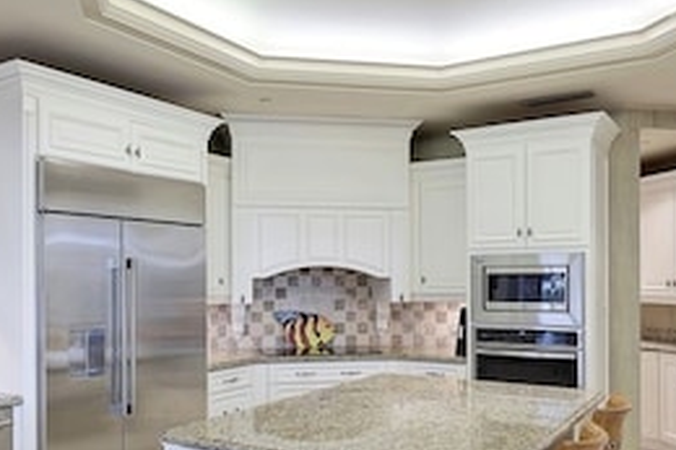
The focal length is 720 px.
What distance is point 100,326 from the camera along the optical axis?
350 cm

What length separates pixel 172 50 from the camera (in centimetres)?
358

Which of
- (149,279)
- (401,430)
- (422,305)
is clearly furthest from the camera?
(422,305)

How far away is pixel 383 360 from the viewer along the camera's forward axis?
496cm

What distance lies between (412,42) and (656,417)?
3659 mm

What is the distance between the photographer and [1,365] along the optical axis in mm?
3280

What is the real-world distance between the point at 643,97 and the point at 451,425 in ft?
10.1

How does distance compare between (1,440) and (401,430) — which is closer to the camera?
(401,430)

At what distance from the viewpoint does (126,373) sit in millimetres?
3588

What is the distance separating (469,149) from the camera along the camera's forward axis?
4828 mm

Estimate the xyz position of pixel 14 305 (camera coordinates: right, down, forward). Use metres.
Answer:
(-1.52, 0.38, 3.25)

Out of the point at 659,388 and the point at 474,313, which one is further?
the point at 659,388

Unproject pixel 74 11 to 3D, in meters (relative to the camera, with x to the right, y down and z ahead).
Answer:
(-1.13, -0.89, 3.05)

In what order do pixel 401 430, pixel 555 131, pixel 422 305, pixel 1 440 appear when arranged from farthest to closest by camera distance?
pixel 422 305
pixel 555 131
pixel 1 440
pixel 401 430

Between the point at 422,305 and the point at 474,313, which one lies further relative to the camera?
the point at 422,305

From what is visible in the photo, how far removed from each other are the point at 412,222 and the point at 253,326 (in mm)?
1394

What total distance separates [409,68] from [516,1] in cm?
83

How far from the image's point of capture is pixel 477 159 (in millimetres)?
4802

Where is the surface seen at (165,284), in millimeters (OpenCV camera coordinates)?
(-959, 339, 3869)

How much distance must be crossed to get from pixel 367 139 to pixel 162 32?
203 cm

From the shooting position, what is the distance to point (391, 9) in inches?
144

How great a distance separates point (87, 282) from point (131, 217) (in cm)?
45

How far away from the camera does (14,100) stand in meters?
3.32
